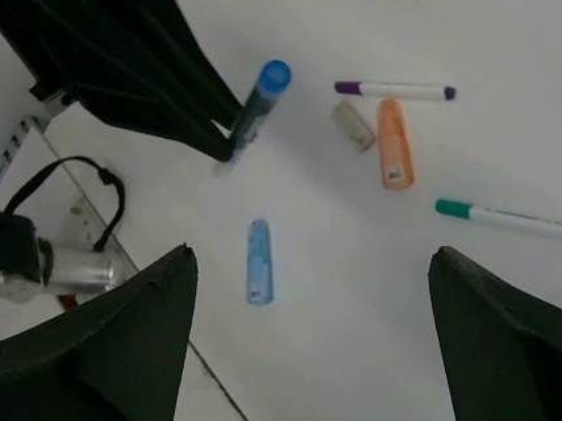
Operator: What's the range from the camera to the surface at [202, 86]? No need to be exact. Say it as you would aloud.
Robot: twenty-two centimetres
Operator: which is deeper the surface at [69, 261] or the surface at [361, 194]
Robot: the surface at [69, 261]
Operator: The surface at [395, 59] is how far from the camera? No need to be exact. Say it as you would aloud.
Robot: forty-eight centimetres
Operator: Can you tell me which is farther away, the surface at [74, 371] or the surface at [236, 299]?
Robot: the surface at [236, 299]
Operator: Estimate the distance between the camera and the surface at [271, 328]. No need to be exact. Say it as you would aloud.
Robot: fifty-one centimetres
Operator: how far is the surface at [202, 86] from the surface at [74, 371] in real life
No need to be exact. Say it as you would aloud.
Robot: seventeen centimetres
